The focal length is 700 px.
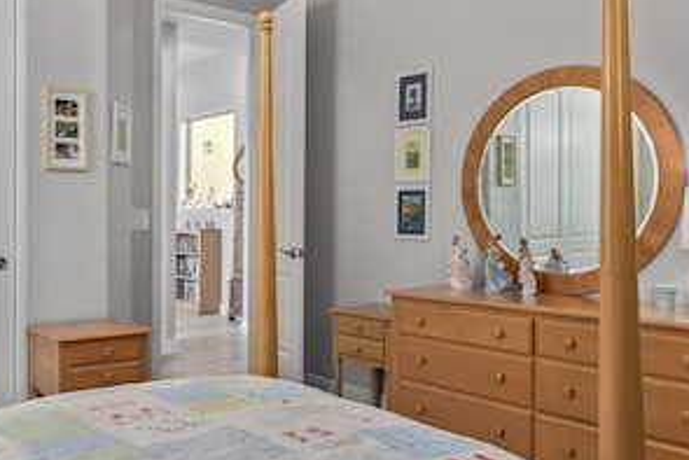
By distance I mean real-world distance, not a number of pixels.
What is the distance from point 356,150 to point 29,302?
2116 millimetres

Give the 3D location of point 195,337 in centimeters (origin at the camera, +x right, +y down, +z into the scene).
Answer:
(-138, 98, 623)

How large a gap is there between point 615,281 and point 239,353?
4341mm

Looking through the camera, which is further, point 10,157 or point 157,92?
point 157,92

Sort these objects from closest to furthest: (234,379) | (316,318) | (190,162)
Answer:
1. (234,379)
2. (316,318)
3. (190,162)

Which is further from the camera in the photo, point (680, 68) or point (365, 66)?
point (365, 66)

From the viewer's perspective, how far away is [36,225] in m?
3.04

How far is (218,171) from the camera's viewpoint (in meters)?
8.05

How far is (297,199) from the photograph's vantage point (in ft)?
13.9

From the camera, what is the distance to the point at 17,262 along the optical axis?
2.98 m

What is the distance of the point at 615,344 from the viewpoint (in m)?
1.53

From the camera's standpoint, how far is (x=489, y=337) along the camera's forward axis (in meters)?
3.06

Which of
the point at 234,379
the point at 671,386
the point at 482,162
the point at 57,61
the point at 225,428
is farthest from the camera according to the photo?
the point at 482,162

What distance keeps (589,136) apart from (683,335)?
104cm

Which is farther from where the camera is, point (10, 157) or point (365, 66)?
point (365, 66)

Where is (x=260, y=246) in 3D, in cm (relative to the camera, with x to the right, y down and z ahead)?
(-28, 5, 225)

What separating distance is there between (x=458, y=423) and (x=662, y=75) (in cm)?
166

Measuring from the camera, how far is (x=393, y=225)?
4073 mm

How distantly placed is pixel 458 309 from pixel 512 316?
25 cm

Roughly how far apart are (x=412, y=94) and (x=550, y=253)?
1.16 m

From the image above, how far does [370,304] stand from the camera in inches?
161

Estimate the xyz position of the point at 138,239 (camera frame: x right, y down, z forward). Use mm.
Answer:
(-1273, 58, 4153)

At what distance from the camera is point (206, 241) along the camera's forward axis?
7783 millimetres
